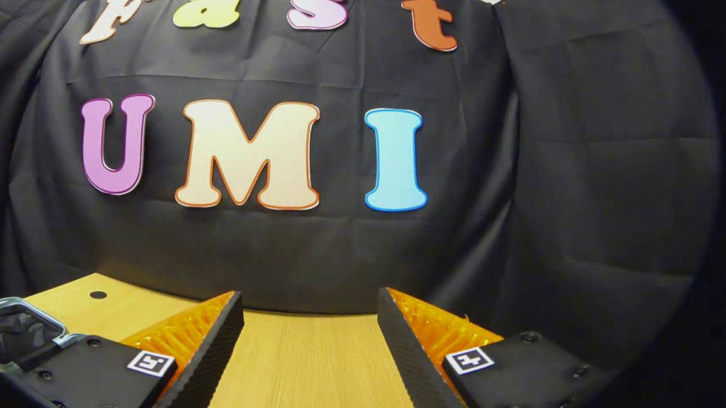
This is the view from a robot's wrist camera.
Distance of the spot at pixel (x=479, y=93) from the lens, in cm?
It's roughly 80.0cm from the lens.
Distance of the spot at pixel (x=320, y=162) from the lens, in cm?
It's roughly 67.6cm from the lens.
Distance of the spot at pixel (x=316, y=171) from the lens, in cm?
It's roughly 67.3cm from the lens.
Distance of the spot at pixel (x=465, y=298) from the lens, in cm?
It's roughly 88.8cm from the lens.
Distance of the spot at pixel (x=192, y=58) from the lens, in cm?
It's roughly 54.5cm from the lens.
